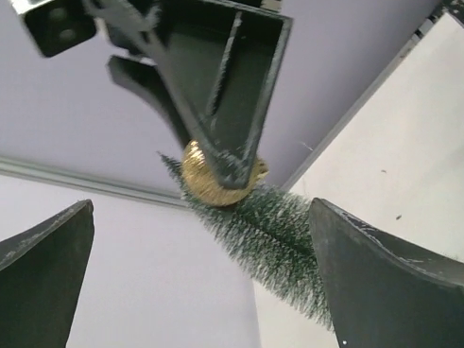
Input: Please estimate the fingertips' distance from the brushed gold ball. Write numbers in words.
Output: three centimetres
